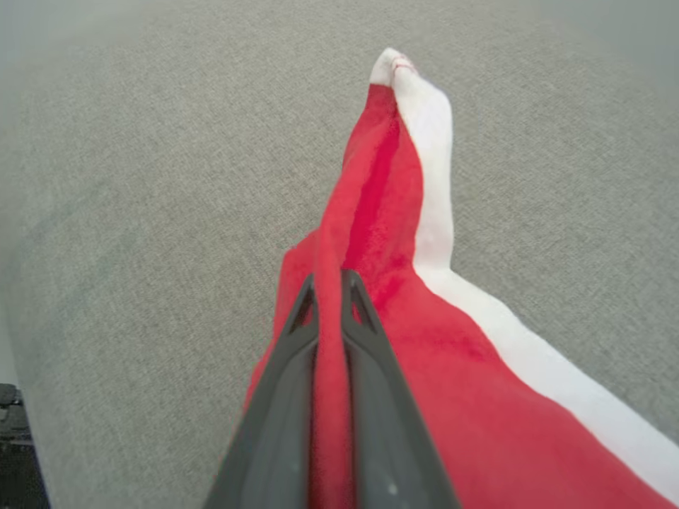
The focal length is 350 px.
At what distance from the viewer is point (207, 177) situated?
0.197 metres

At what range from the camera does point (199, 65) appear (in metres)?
0.252

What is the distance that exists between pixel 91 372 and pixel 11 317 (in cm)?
6.8

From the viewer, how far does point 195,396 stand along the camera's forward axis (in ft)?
0.474

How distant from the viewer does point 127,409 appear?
0.146 metres

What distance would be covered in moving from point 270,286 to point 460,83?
0.610 feet

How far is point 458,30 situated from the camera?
274mm

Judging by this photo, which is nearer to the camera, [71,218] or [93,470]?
[93,470]

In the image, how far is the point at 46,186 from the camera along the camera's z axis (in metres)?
0.209

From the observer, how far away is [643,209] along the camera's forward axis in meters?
0.183

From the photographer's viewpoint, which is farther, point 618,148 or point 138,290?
point 618,148

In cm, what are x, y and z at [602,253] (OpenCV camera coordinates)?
(12.4, 0.0, 16.9)

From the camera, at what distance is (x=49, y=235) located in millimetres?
192

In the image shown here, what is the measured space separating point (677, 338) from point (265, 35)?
31.4 centimetres

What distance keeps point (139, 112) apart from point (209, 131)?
0.060 metres

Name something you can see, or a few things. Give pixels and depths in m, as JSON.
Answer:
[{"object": "garment", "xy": [387, 177], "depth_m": 0.128}]

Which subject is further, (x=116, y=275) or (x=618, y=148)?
(x=618, y=148)

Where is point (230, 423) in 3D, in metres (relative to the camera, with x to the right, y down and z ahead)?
(-0.044, 0.068, 0.138)
